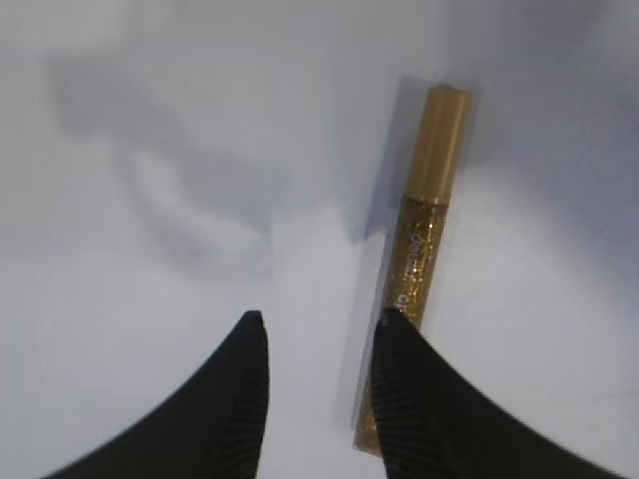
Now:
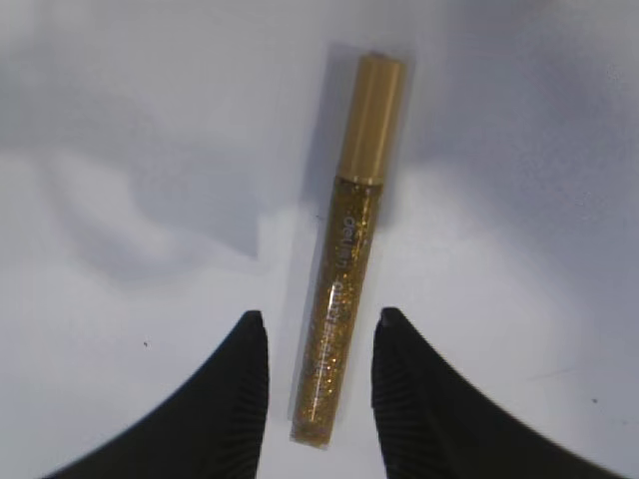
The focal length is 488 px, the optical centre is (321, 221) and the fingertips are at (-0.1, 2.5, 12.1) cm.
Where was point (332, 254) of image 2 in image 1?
[398, 268]
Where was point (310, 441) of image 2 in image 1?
[371, 450]
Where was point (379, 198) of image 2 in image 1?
[445, 216]
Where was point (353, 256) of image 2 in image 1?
[419, 271]
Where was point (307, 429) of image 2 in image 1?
[369, 437]
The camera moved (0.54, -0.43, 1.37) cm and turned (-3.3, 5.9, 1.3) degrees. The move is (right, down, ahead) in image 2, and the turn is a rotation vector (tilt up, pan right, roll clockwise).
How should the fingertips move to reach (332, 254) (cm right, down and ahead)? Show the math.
In image 1: (398, 268)
Lens distortion: small, but the shift is too small to rely on once the turn is undone
Estimated depth ≈ 14.6 cm
Right of the camera = (x - centre x) * depth / focal length = (332 - 321) * 14.6 / 488 = 0.3 cm
Down from the camera = (y - centre y) * depth / focal length = (254 - 221) * 14.6 / 488 = 1.0 cm
From the fingertips = (right, down, depth) - fingertips = (0.3, 1.0, 14.6) - (-0.1, 2.5, 12.1) = (0.4, -1.5, 2.5) cm
Between the fingers? no
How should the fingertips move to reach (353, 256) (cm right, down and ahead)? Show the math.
In image 1: (419, 271)
Lens distortion: small, but the shift is too small to rely on once the turn is undone
Estimated depth ≈ 14.6 cm
Right of the camera = (x - centre x) * depth / focal length = (353 - 321) * 14.6 / 488 = 1.0 cm
Down from the camera = (y - centre y) * depth / focal length = (256 - 221) * 14.6 / 488 = 1.0 cm
From the fingertips = (right, down, depth) - fingertips = (1.0, 1.0, 14.6) - (-0.1, 2.5, 12.1) = (1.1, -1.5, 2.5) cm
Between the fingers? no
